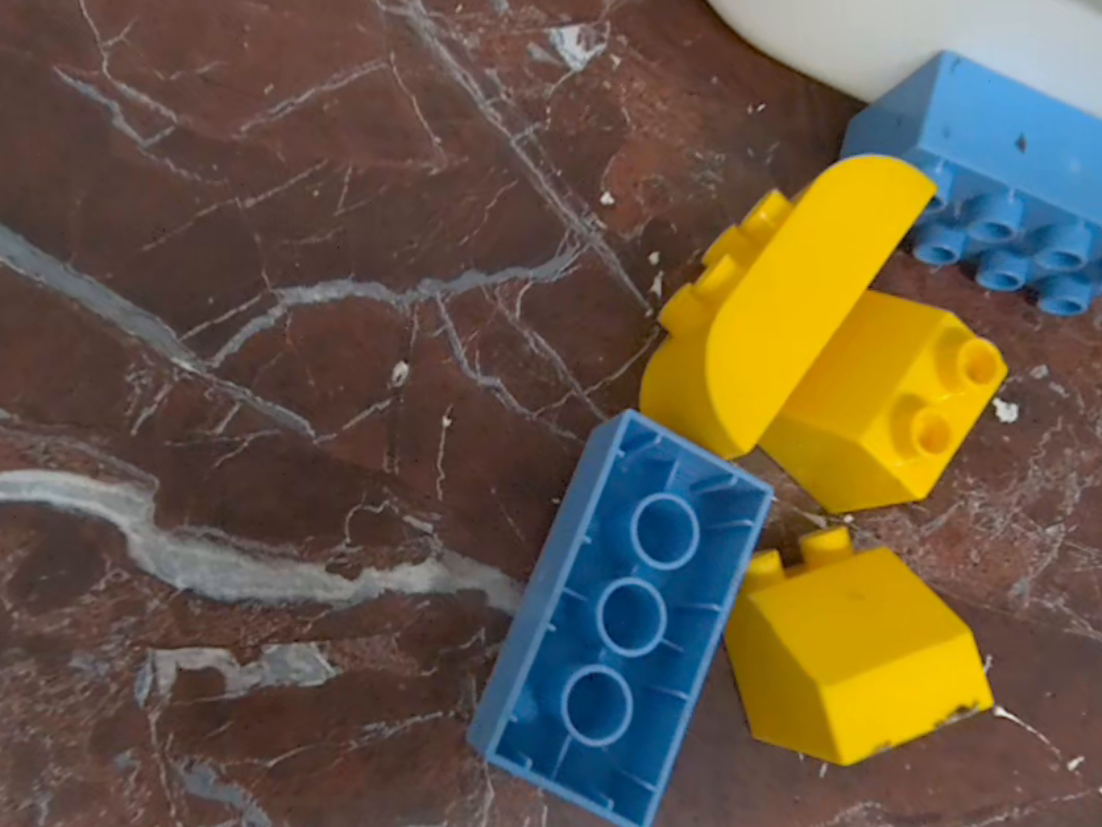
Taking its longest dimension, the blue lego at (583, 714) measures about 6.5 centimetres.
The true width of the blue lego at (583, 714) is 3.6 centimetres.
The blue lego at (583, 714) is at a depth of 16.3 centimetres.
